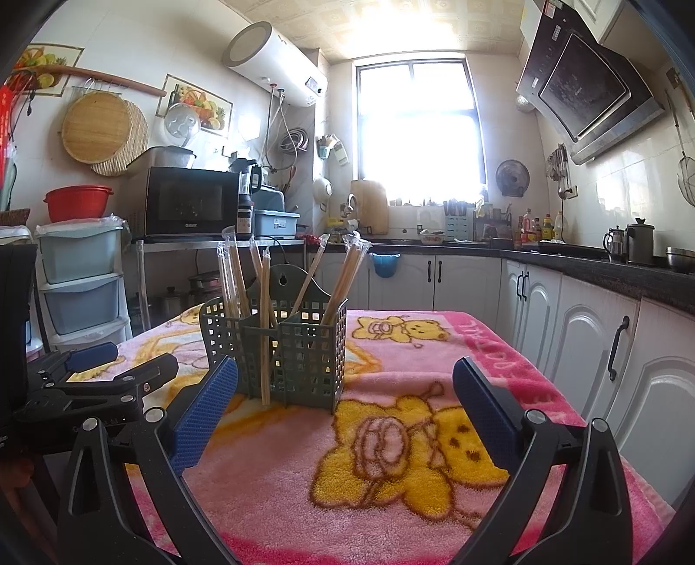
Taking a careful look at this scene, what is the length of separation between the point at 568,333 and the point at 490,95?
7.275 ft

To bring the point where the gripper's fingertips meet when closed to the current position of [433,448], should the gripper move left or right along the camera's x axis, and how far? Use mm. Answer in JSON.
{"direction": "right", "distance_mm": 85}

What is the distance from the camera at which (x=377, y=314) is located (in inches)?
27.41

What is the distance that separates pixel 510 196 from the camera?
67.32 inches

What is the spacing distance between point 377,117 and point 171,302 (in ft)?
7.414

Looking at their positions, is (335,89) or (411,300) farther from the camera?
(335,89)

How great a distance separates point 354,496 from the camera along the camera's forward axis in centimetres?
16.1

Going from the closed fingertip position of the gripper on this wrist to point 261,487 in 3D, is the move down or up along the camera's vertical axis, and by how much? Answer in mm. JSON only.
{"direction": "down", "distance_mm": 128}

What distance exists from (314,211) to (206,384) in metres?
2.069

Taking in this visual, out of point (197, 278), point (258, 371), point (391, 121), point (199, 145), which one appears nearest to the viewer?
point (258, 371)

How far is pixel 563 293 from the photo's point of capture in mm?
583

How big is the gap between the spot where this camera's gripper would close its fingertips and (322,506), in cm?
13.3

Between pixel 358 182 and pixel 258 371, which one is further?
pixel 358 182

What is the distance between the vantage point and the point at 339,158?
2.163 meters

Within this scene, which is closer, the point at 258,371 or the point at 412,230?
the point at 258,371

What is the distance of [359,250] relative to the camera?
1.035ft

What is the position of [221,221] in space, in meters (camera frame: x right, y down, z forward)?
(-0.487, -0.256, 0.952)

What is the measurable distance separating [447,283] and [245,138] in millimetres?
1663

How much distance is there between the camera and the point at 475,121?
181.8 cm

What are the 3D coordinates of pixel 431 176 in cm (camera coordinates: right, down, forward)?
(72.6, -92.3, 203.2)

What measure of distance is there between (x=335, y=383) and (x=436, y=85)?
8.910ft

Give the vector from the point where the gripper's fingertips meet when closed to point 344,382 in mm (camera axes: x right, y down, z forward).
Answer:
(-1, 93, 215)

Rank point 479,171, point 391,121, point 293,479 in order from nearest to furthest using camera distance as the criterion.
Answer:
point 293,479 < point 479,171 < point 391,121

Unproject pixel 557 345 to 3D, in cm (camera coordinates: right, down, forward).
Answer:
(62.9, 17.5, 58.7)

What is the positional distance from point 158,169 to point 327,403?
3.138ft

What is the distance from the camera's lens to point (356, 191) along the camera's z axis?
2.139 m

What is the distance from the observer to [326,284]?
69.88 inches
